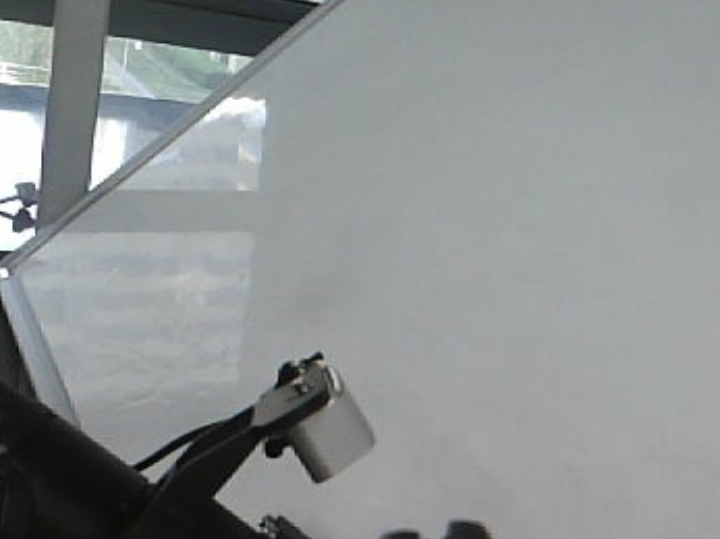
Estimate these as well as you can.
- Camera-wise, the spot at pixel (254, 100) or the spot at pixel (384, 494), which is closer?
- the spot at pixel (384, 494)
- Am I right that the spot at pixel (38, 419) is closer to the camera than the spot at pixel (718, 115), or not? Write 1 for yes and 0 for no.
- 1
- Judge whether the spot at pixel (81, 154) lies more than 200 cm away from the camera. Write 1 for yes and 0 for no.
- 0
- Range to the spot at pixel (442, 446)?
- approximately 47.6 cm
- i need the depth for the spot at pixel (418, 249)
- approximately 58.3 cm
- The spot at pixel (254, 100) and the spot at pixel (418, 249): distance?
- approximately 29.1 cm
